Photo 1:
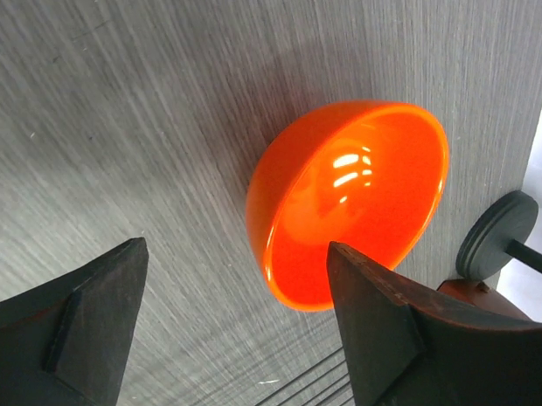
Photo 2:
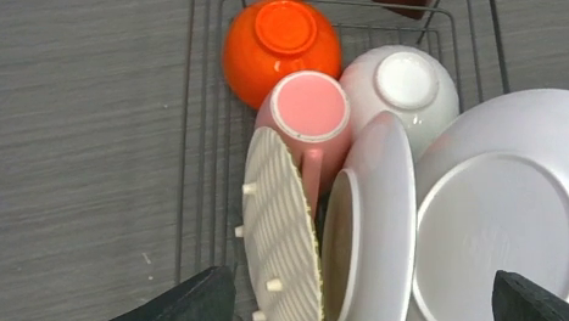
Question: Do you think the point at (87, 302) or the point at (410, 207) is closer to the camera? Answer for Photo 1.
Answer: The point at (87, 302).

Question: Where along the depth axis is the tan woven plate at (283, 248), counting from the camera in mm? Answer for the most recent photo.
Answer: 318 mm.

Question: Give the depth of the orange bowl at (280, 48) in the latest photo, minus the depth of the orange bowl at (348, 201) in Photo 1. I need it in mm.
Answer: 234 mm.

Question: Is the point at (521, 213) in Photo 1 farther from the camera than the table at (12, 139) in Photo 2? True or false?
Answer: False.

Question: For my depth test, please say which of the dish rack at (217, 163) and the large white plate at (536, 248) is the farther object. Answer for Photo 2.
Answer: The dish rack.

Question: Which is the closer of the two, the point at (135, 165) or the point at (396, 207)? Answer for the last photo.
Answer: The point at (396, 207).

